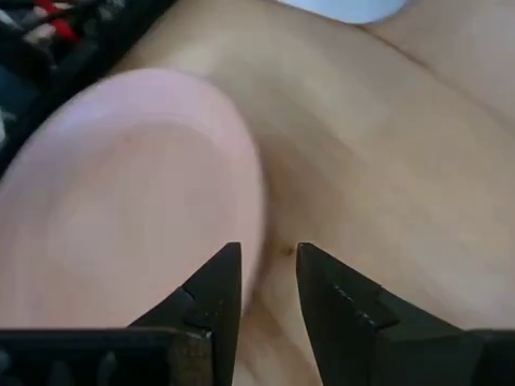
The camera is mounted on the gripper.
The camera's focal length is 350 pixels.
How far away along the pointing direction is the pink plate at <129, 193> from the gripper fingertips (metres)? 0.109
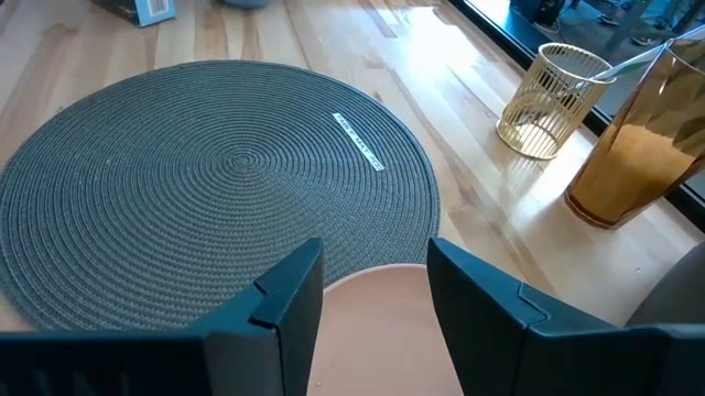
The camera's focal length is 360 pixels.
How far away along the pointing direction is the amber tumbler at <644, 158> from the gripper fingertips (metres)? 0.187
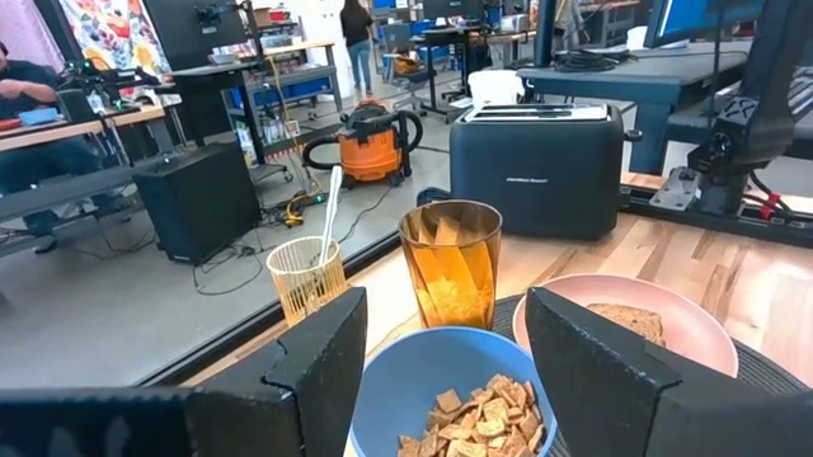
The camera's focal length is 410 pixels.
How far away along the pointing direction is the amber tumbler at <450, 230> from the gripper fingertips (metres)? 0.283
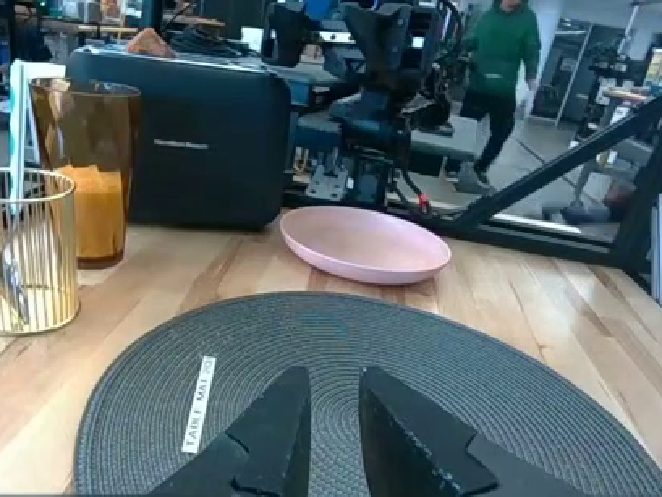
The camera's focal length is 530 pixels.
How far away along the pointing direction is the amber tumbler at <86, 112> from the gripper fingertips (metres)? 0.357
